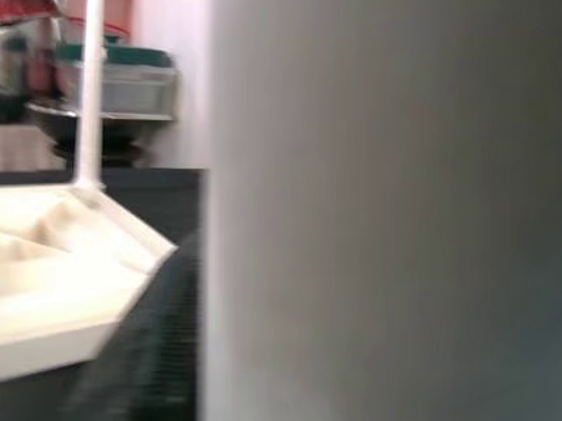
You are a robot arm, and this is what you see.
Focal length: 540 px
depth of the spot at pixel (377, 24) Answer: Around 0.062 meters.
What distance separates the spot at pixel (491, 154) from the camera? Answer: Around 0.060 meters.
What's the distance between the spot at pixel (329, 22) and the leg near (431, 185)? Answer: Around 0.023 meters.
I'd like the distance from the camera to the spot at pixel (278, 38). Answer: Around 0.067 meters.
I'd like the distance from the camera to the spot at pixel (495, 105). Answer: Around 0.060 meters.
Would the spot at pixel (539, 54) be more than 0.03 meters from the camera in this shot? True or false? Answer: True.
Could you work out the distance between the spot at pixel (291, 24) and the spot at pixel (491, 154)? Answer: Around 0.029 meters.
